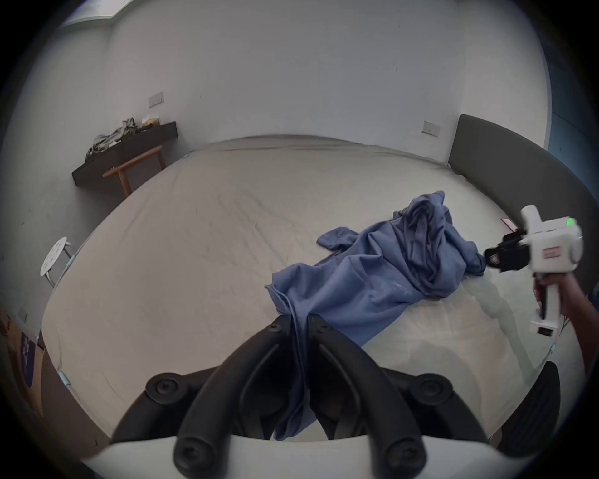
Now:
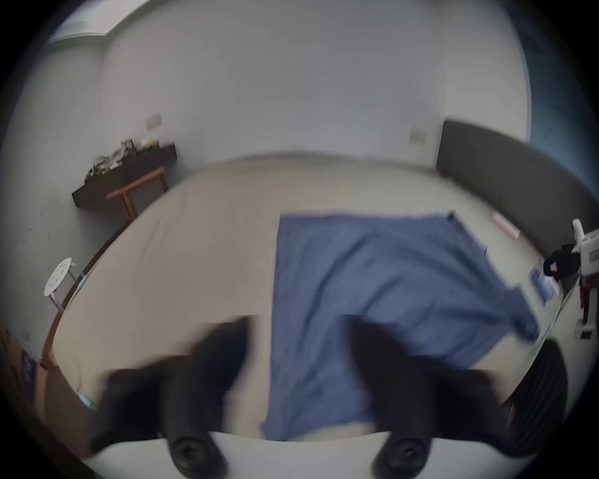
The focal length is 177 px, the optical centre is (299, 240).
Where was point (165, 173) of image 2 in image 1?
[164, 151]
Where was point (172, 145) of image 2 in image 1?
[173, 123]
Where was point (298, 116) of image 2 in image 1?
[304, 97]
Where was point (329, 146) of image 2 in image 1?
[336, 131]
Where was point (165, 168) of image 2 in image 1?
[164, 146]
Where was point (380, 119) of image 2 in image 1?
[392, 107]
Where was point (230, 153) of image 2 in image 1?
[232, 133]
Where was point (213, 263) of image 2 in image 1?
[188, 247]
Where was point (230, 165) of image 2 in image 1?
[230, 145]
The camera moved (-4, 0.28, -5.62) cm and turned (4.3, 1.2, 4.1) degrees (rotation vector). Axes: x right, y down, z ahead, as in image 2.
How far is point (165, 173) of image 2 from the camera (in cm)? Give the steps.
Match in image 1: (164, 151)
Lens distortion: too large to triangulate
Depth by eye ≈ 119.7 cm
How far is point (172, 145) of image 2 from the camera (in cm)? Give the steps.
Match in image 1: (173, 123)
Lens distortion: too large to triangulate
Depth by eye ≈ 104.7 cm
